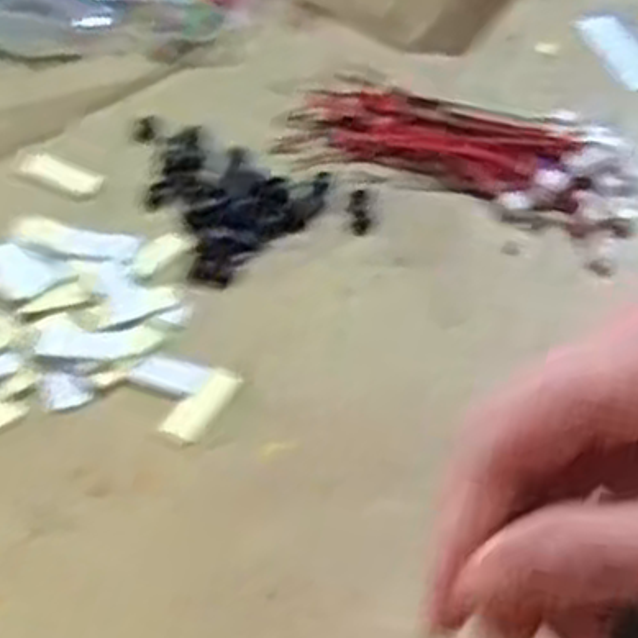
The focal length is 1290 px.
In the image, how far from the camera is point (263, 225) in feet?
1.498

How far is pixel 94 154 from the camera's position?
19.07 inches

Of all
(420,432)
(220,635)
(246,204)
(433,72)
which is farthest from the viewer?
(433,72)

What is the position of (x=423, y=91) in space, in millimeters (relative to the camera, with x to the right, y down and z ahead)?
(42, -91, 508)

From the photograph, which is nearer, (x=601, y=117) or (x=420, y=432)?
(x=420, y=432)

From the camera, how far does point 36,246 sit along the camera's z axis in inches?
17.86

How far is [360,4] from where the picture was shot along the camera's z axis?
0.545m

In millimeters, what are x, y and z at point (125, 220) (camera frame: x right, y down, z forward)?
(-68, -35, 464)

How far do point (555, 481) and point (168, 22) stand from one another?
11.69 inches

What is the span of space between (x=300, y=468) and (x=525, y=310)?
0.098 meters

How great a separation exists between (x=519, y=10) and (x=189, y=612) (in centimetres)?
29.0

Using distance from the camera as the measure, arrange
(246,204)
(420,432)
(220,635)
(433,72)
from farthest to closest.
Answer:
1. (433,72)
2. (246,204)
3. (420,432)
4. (220,635)

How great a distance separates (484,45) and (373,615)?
0.252 metres

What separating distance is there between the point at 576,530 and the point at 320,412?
155mm

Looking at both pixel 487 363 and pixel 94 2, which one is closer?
pixel 487 363

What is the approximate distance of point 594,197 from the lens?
464mm

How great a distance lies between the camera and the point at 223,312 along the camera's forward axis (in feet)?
1.436

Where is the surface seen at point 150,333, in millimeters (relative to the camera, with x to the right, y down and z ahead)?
(-55, 4, 431)

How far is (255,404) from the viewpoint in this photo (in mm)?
418

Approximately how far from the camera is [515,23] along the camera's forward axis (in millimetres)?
529

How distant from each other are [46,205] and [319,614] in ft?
0.592

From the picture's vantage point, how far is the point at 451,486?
283 mm

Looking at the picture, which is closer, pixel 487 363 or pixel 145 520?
pixel 145 520
